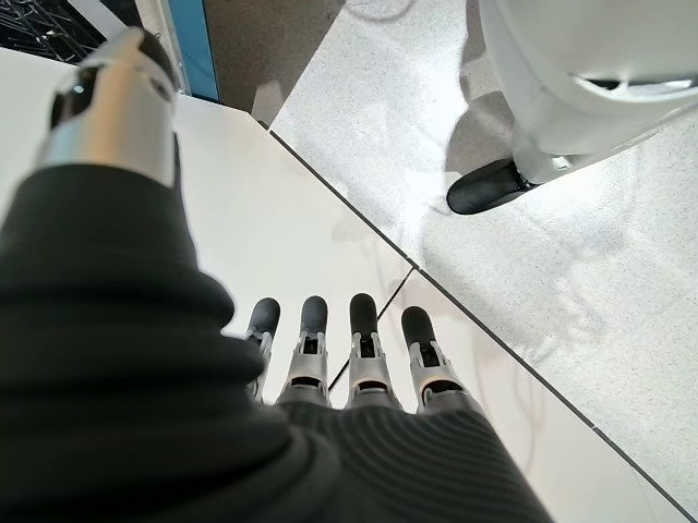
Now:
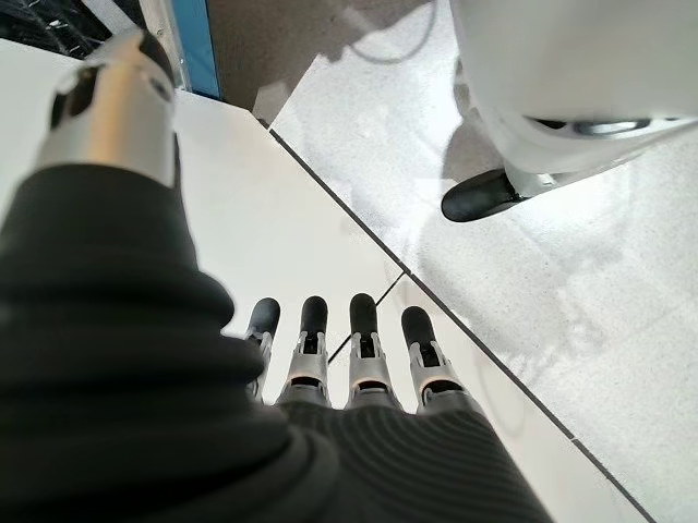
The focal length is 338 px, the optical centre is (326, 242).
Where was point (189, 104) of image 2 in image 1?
[187, 106]
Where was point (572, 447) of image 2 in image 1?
[592, 435]
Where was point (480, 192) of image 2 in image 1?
[486, 183]
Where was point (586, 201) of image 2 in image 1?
[594, 186]
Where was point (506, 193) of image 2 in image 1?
[513, 182]
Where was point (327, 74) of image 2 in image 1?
[325, 72]
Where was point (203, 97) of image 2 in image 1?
[201, 100]
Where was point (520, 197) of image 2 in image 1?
[528, 186]
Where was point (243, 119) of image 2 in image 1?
[243, 120]
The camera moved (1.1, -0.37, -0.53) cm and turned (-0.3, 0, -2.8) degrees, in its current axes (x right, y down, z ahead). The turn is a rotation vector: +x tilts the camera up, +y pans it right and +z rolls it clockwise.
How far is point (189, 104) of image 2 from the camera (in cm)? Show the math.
Same point in image 1: (187, 106)
Lens distortion: small
Without the rotation = (187, 106) rotated by (0.3, 0, 2.8) degrees = (194, 97)
Shift in y = 97 − 104 = -7 px, too small to triangulate
Depth ≈ 43.5 cm
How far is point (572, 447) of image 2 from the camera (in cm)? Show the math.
Same point in image 1: (592, 435)
Lens distortion: too large to triangulate
Depth ≈ 48.1 cm
